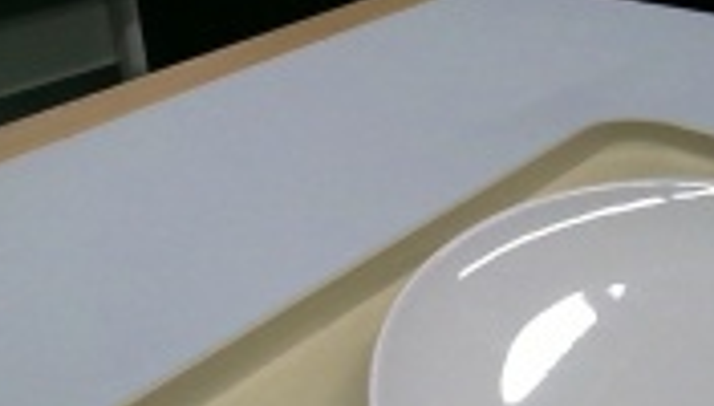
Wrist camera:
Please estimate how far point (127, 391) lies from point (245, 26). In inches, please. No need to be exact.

Around 65 inches, point to point.

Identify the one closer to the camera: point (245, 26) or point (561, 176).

The closer one is point (561, 176).

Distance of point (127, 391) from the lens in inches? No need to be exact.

The camera is 11 inches from point (127, 391).

